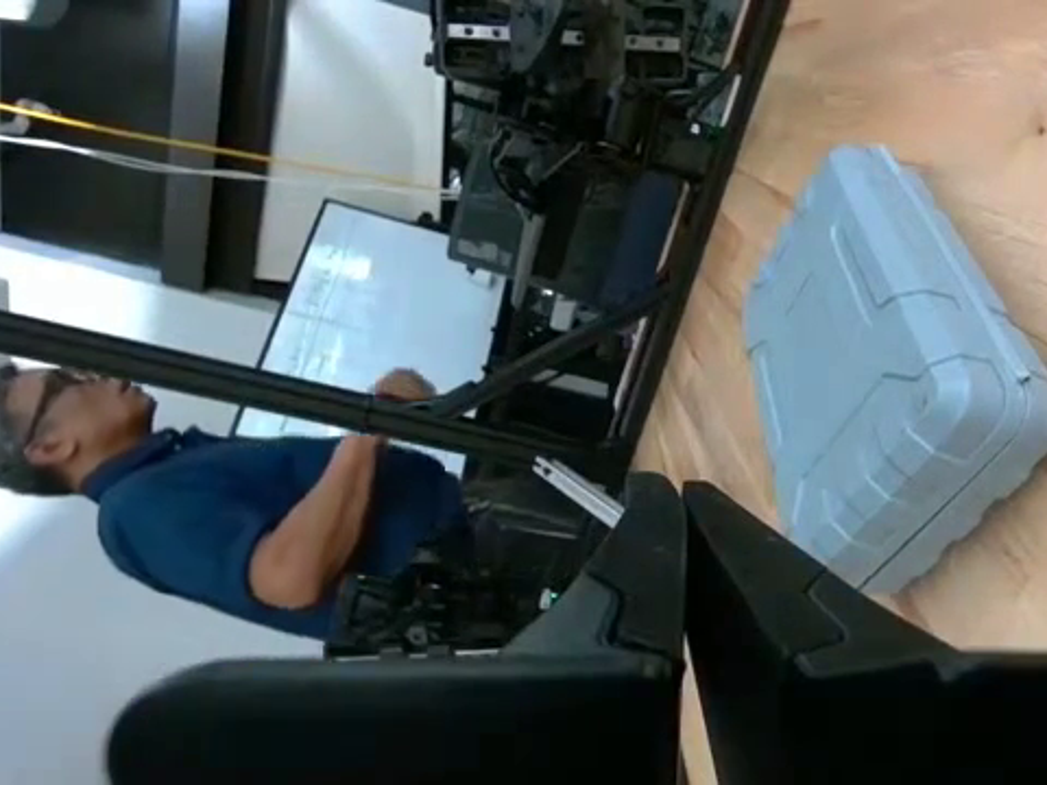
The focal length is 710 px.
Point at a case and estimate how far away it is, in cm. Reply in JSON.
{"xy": [912, 413], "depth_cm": 24.4}
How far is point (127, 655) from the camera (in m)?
2.553
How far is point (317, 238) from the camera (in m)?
3.103
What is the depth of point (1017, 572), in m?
0.248
